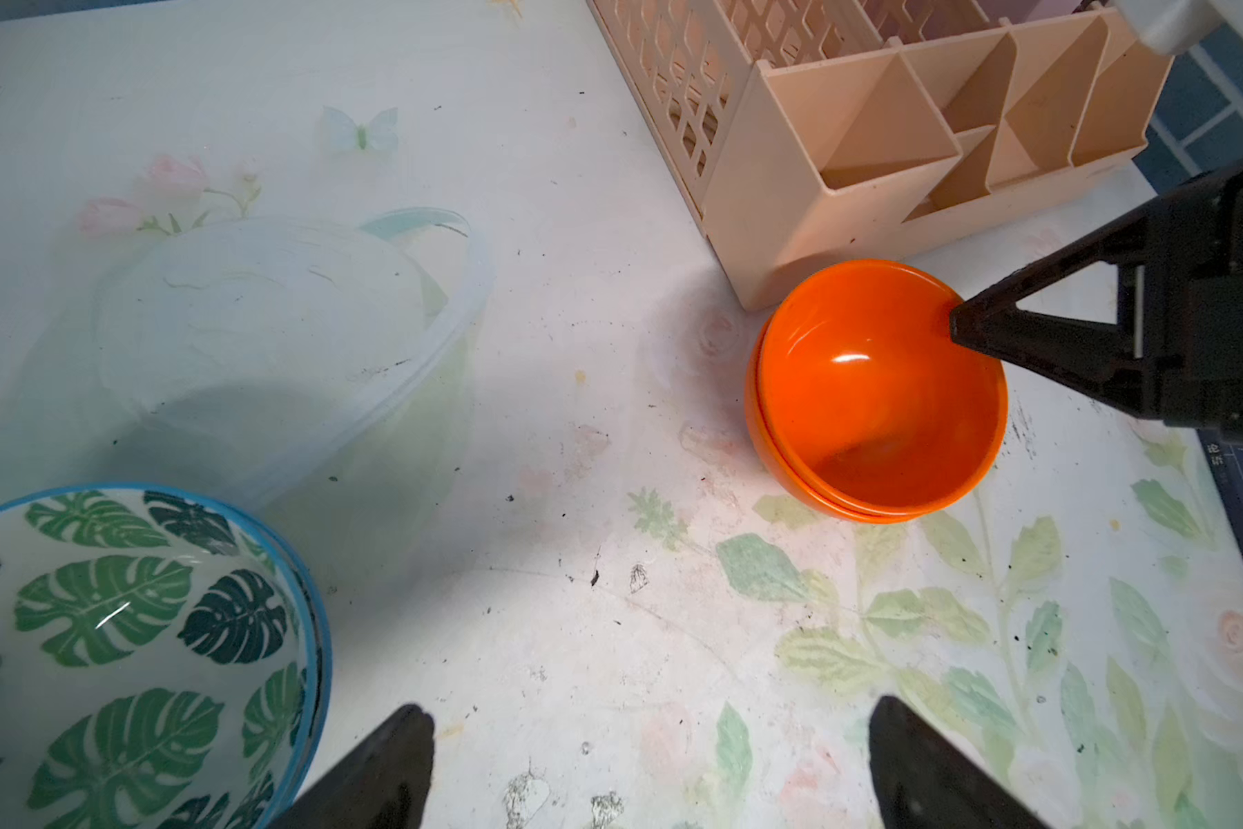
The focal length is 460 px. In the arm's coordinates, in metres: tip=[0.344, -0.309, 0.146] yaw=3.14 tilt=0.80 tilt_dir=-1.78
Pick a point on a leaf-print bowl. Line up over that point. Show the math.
Leaf-print bowl: pixel (143, 647)
Where the gripper would land: (592, 641)
Gap right in the image: about -0.169 m
Gap up in the image: about 0.004 m
Image right, in the arm's axes = (cos(yaw), sin(yaw)) = (cos(3.14), sin(3.14)) = (-1.000, 0.002)
Image up, in the arm's axes = (-sin(yaw), cos(yaw)) = (-0.002, -1.000)
Move = gap right * image right + gap up * image up = -0.169 * (-1.000, 0.002) + 0.004 * (-0.002, -1.000) = (0.169, -0.004) m
Goal = tip + move = (0.344, -0.309) + (0.169, -0.004) = (0.513, -0.313) m
Length of the move = sqrt(0.169^2 + (-0.004)^2) = 0.169 m
Already lined up (within 0.02 m)? 0.169 >= 0.02, so no
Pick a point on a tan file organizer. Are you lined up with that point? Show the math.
Tan file organizer: pixel (861, 143)
Where the gripper would land: (592, 641)
Gap right in the image: about 0.126 m
Gap up in the image: about 0.228 m
Image right, in the arm's axes = (cos(yaw), sin(yaw)) = (cos(3.14), sin(3.14)) = (-1.000, 0.002)
Image up, in the arm's axes = (-sin(yaw), cos(yaw)) = (-0.002, -1.000)
Move = gap right * image right + gap up * image up = 0.126 * (-1.000, 0.002) + 0.228 * (-0.002, -1.000) = (-0.126, -0.228) m
Goal = tip + move = (0.344, -0.309) + (-0.126, -0.228) = (0.218, -0.537) m
Length of the move = sqrt((-0.126)^2 + (-0.228)^2) = 0.260 m
Lined up (within 0.02 m)? 0.260 >= 0.02, so no
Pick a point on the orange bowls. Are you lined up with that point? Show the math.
Orange bowls: pixel (875, 402)
Where the gripper would land: (592, 641)
Gap right in the image: about 0.146 m
Gap up in the image: about 0.110 m
Image right, in the arm's axes = (cos(yaw), sin(yaw)) = (cos(3.14), sin(3.14)) = (-1.000, 0.002)
Image up, in the arm's axes = (-sin(yaw), cos(yaw)) = (-0.002, -1.000)
Move = gap right * image right + gap up * image up = 0.146 * (-1.000, 0.002) + 0.110 * (-0.002, -1.000) = (-0.146, -0.110) m
Goal = tip + move = (0.344, -0.309) + (-0.146, -0.110) = (0.198, -0.419) m
Length of the move = sqrt((-0.146)^2 + (-0.110)^2) = 0.183 m
Lined up (within 0.02 m)? 0.183 >= 0.02, so no
